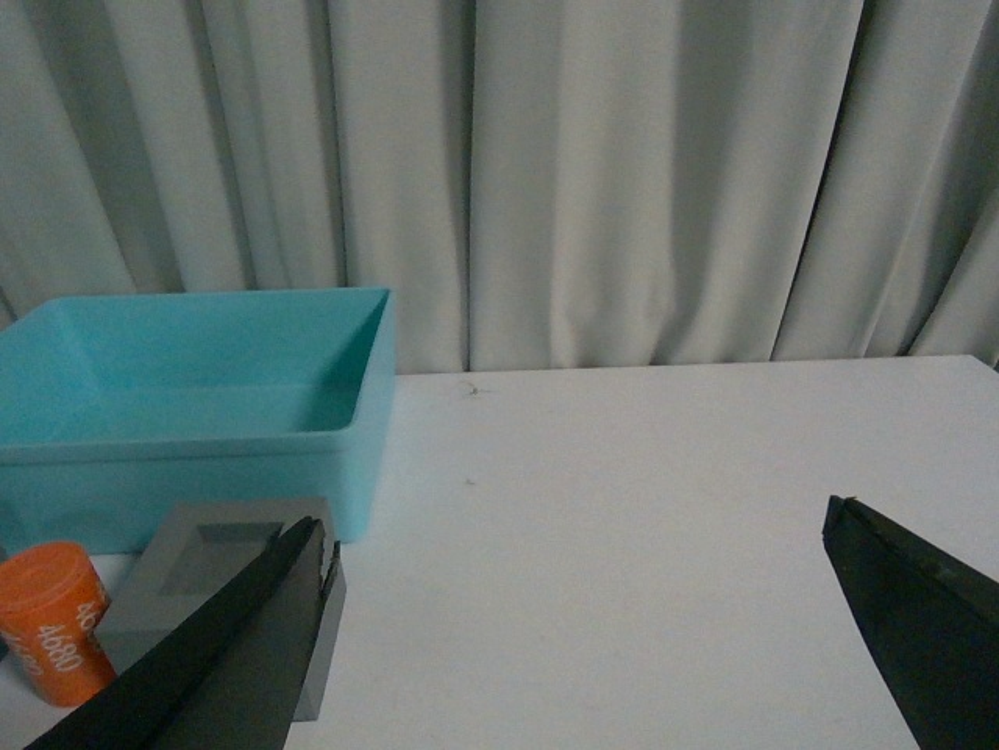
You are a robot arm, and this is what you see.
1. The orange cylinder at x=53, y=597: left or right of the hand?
left
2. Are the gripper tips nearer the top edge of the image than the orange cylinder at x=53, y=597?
yes
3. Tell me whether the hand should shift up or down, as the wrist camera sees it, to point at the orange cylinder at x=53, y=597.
down
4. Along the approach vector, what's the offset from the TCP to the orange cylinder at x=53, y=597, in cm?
13.7 centimeters
